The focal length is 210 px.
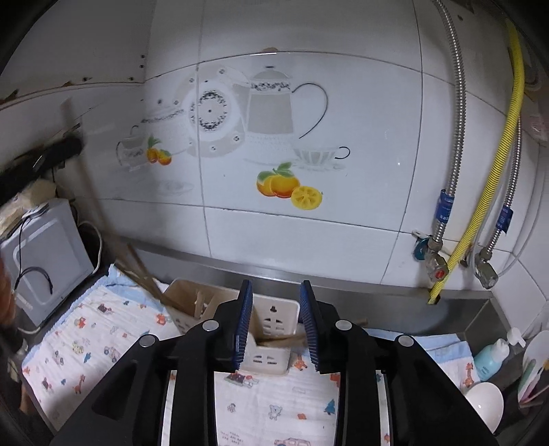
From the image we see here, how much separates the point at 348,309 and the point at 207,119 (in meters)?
0.41

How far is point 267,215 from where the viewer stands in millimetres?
335

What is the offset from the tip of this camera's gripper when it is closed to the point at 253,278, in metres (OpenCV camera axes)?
(-0.039, 0.044, 0.244)

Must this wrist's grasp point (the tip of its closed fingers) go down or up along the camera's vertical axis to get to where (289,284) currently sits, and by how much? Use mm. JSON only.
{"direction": "down", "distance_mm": 53}

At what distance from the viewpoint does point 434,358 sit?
271 mm

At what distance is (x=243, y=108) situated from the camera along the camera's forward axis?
0.26 m

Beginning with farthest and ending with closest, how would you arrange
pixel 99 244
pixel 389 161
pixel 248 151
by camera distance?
pixel 99 244 → pixel 248 151 → pixel 389 161

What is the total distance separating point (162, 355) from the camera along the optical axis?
6.0cm

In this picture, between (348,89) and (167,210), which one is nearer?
(348,89)

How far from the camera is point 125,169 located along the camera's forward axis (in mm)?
359

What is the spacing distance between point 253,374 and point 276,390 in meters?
0.05

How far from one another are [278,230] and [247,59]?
273 millimetres

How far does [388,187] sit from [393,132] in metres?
0.08

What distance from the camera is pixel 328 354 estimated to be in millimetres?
69

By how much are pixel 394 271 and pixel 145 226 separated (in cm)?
52.3

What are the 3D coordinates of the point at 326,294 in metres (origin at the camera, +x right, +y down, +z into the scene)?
(0.092, 0.108, 0.354)

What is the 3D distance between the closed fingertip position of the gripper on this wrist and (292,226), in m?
0.21

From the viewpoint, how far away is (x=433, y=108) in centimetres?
19.0

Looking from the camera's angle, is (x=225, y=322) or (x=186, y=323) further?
(x=186, y=323)

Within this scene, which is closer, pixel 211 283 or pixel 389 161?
pixel 389 161

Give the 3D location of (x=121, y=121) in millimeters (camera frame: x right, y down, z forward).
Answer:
(-315, -231, 305)

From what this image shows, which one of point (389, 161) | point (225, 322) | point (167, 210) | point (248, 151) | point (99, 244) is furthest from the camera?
point (99, 244)

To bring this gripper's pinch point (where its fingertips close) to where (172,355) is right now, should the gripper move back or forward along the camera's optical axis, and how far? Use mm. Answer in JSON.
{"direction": "back", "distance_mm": 68}

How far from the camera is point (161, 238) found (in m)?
0.42

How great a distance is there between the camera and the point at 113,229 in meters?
0.47

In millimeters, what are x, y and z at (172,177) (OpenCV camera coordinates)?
(-183, -101, 342)

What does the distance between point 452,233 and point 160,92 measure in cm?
55.6
